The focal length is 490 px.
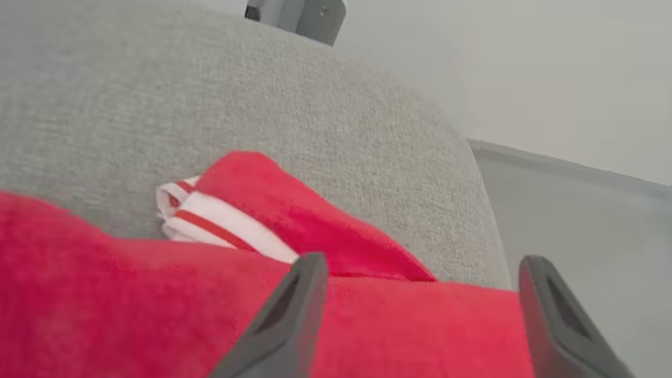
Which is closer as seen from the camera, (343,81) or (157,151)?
(157,151)

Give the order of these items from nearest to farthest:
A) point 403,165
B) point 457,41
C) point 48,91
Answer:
point 48,91, point 403,165, point 457,41

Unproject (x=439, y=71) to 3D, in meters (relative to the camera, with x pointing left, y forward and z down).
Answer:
(-0.138, 0.637, -0.155)

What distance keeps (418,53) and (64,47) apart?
1.440 ft

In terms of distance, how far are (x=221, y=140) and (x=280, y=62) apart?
81 millimetres

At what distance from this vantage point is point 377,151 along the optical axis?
0.30m

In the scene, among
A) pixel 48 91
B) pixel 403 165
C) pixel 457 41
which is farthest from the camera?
pixel 457 41

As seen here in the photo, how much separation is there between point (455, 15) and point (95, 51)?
0.43 meters

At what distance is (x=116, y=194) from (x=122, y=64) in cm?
7.7

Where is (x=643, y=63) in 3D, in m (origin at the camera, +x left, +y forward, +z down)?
(-0.430, 0.625, -0.176)

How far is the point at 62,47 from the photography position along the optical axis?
0.832ft

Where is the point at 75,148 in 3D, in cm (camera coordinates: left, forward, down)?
(10.8, 22.4, -1.7)

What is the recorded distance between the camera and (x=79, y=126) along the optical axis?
0.23 metres

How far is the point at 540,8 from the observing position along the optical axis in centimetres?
56.3

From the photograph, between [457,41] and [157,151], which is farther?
[457,41]

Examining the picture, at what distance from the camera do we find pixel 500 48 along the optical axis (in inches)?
24.04

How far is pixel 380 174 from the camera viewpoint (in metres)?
0.29

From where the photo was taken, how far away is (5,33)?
0.24m

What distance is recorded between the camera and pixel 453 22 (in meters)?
0.58

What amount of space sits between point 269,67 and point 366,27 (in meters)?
0.30

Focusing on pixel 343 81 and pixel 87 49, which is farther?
pixel 343 81

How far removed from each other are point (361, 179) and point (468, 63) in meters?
0.41

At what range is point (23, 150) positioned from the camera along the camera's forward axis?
0.21 metres
